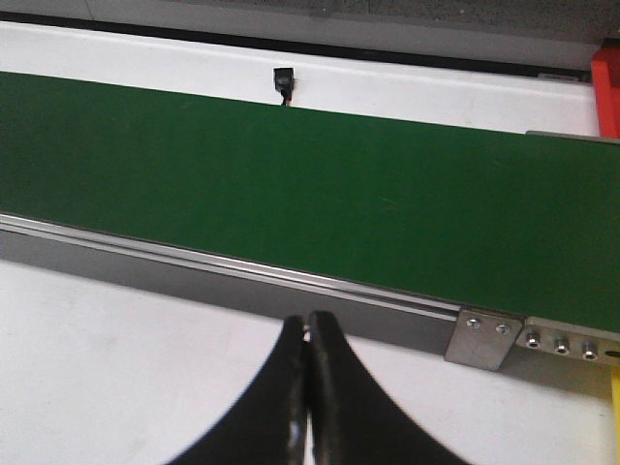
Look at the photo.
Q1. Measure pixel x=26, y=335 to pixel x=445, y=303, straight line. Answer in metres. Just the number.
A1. 0.300

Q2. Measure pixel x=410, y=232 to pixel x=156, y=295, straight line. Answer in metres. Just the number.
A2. 0.199

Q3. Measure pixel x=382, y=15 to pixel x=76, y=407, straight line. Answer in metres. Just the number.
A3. 0.435

